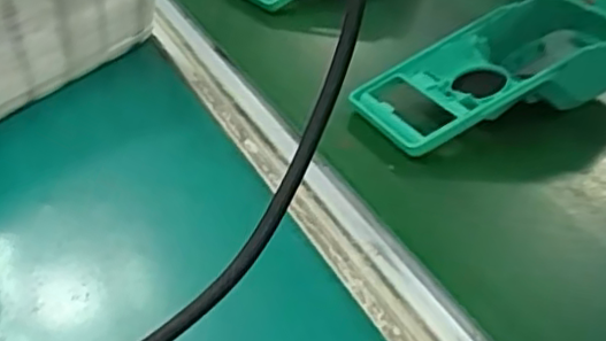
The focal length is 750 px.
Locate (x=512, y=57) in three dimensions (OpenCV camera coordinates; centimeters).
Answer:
(15.1, -8.2, 57.8)

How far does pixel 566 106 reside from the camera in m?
0.530

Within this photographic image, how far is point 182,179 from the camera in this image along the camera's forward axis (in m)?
0.476

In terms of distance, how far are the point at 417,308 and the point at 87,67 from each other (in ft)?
1.049

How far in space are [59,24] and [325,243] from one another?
0.259 m

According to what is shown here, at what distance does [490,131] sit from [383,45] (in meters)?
0.164

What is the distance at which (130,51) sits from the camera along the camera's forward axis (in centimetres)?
60.0

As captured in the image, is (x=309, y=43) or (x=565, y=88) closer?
(x=565, y=88)

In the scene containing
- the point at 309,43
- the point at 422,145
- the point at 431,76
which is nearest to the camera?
the point at 422,145

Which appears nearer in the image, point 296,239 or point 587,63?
point 296,239

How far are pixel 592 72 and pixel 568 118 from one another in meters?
0.033

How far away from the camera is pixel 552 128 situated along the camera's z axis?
0.520 m

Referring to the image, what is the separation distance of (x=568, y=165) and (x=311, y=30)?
257 millimetres

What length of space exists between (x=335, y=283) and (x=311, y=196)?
0.075m

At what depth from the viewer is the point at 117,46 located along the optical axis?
57.5 centimetres

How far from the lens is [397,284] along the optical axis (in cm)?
38.3

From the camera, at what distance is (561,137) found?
51.2cm

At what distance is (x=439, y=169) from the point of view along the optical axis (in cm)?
48.0

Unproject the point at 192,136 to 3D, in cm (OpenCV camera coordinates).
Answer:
(-7.6, -2.4, 50.5)

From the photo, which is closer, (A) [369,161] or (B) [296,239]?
(B) [296,239]

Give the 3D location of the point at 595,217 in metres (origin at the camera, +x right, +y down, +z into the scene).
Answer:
(0.159, 0.026, 0.440)

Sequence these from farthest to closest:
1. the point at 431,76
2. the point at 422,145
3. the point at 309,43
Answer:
the point at 309,43 → the point at 431,76 → the point at 422,145

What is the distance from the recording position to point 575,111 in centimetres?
53.1
